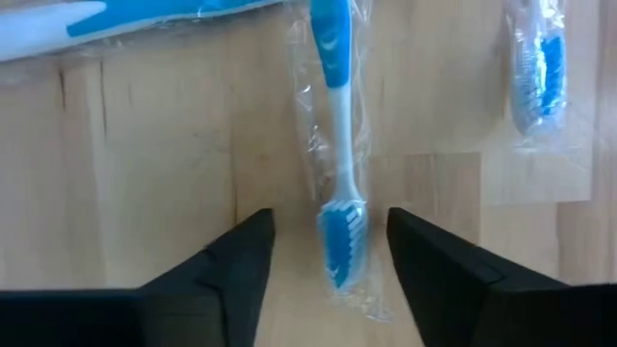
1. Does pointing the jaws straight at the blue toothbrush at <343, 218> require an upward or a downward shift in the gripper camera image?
Up
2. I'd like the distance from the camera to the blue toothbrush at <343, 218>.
81 mm
